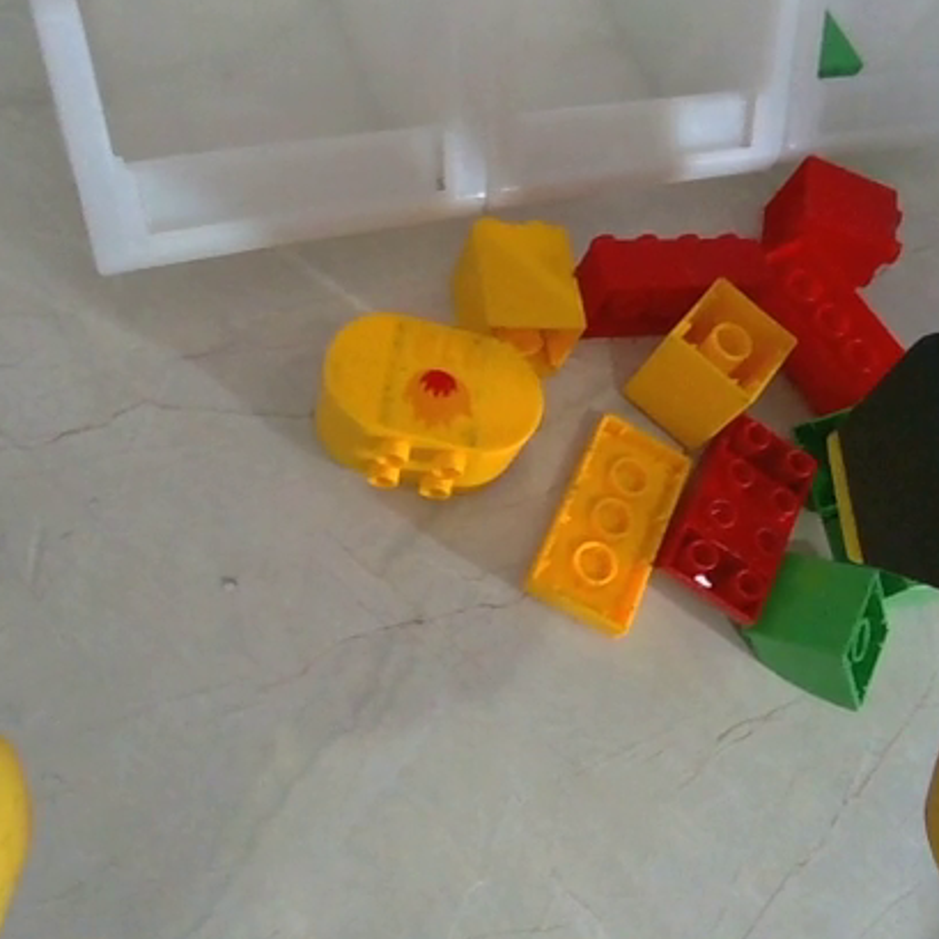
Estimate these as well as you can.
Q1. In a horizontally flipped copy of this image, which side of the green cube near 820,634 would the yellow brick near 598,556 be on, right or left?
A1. Right.

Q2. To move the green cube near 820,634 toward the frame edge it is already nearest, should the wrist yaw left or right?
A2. Left.

